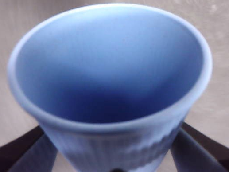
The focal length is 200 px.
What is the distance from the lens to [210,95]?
30.0 cm

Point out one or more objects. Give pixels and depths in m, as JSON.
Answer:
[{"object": "empty cup", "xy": [111, 75], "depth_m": 0.134}]

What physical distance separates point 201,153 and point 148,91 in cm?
5.1

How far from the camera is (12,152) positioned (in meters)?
0.083

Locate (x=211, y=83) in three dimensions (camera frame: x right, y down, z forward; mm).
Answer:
(147, -4, 306)

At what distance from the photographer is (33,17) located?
202 mm

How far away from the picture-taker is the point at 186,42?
0.306 ft

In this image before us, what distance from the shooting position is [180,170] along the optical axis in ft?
0.363

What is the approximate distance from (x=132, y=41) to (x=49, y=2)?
14.1 centimetres

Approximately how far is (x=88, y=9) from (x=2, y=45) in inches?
4.64

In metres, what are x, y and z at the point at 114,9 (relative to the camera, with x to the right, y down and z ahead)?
(0.000, -0.042, 0.108)

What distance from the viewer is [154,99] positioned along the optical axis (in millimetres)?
128

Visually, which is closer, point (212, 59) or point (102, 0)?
point (102, 0)

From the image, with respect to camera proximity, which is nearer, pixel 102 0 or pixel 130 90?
pixel 130 90

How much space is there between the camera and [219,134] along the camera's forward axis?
0.295 m

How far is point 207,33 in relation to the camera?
0.326 meters

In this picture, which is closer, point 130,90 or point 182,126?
point 182,126

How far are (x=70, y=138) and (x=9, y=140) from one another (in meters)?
0.136
